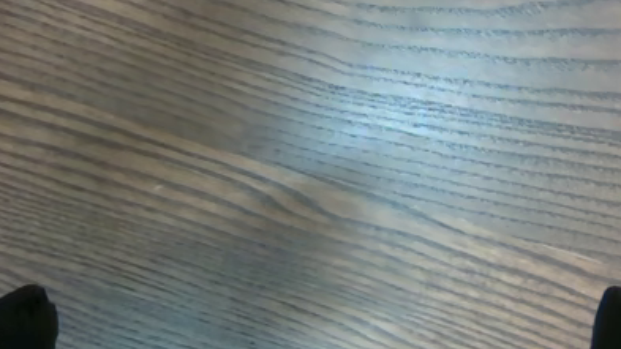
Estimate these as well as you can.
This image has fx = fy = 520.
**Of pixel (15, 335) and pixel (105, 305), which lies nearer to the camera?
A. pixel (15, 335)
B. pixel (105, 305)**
A

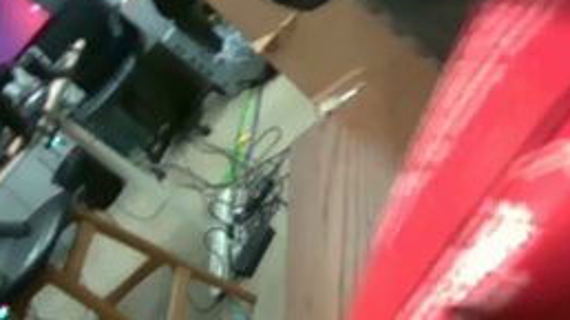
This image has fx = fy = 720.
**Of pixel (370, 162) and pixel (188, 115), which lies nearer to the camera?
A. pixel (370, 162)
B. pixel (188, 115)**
A

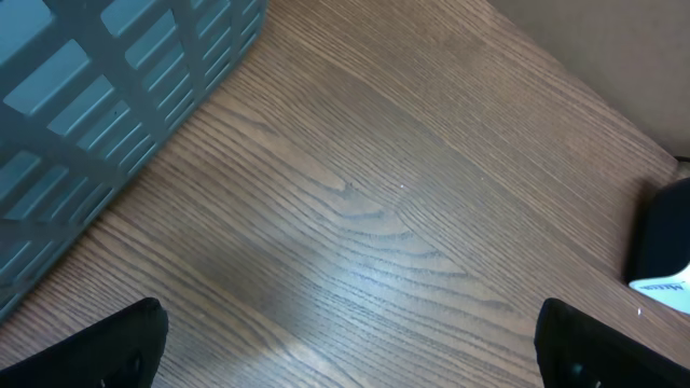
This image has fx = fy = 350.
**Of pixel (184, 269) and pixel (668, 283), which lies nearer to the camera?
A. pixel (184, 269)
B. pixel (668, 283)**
A

